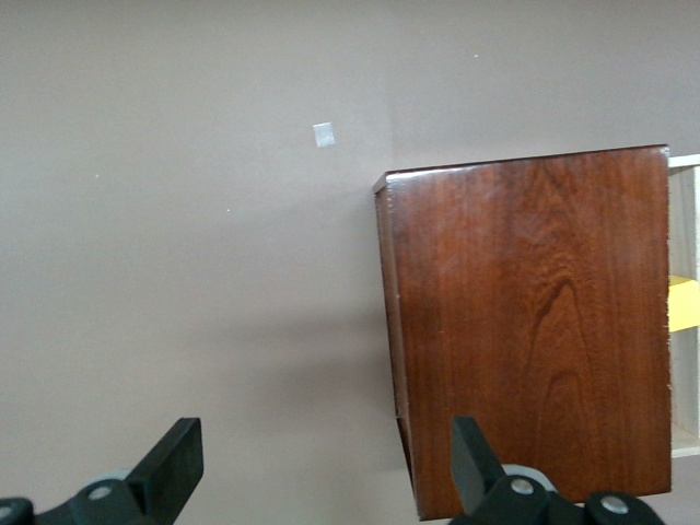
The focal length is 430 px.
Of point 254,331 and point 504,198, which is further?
point 254,331

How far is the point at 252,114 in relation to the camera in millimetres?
564

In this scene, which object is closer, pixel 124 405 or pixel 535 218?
pixel 535 218

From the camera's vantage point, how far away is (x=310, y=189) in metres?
0.58

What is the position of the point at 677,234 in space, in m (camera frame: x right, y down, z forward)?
(0.356, -0.036, 0.462)

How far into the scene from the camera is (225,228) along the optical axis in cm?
58.4

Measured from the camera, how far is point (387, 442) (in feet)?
2.06

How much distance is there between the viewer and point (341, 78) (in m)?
0.56

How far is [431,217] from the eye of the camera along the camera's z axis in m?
0.38

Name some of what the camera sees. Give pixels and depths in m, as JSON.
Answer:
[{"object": "block", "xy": [684, 305], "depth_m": 0.432}]

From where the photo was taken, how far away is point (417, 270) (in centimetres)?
38.5

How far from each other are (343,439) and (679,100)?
66.9 cm

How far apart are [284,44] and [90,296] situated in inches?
17.25

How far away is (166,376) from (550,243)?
1.749ft

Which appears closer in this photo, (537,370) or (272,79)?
(537,370)

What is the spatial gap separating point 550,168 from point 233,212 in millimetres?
397

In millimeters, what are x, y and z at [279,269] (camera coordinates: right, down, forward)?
(-103, 3, 592)

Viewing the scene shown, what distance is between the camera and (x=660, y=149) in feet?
1.25
